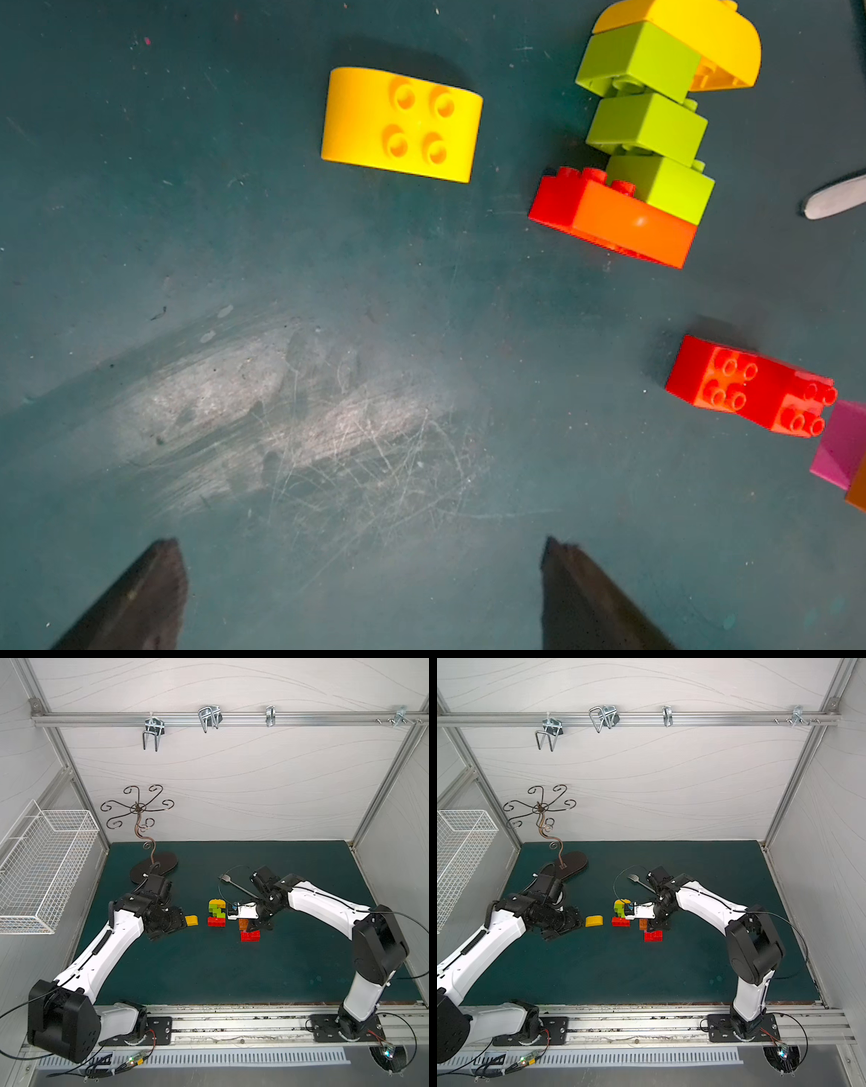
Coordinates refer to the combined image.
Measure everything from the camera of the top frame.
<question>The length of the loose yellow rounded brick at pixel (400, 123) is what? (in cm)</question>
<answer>Around 5.9 centimetres long.</answer>
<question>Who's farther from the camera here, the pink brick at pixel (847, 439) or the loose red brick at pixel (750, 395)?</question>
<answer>The loose red brick is the farther one.</answer>
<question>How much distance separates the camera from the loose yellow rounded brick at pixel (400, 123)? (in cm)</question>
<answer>It's about 18.4 centimetres away.</answer>
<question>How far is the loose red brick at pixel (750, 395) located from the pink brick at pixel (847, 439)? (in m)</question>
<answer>Around 0.059 metres.</answer>
